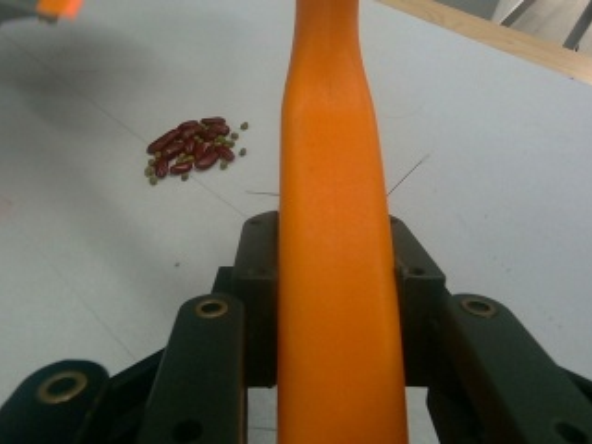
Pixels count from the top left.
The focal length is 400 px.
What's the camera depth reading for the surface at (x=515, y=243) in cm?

roughly 23.3 centimeters

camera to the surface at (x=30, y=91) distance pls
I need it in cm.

roughly 29.1 centimeters

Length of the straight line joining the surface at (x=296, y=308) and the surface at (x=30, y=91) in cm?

roughly 31.4 centimeters

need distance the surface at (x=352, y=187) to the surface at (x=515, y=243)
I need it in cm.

roughly 18.6 centimeters

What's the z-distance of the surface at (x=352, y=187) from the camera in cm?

roughly 8.8 centimeters

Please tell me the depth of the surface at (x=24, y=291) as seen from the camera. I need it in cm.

roughly 19.4 centimeters

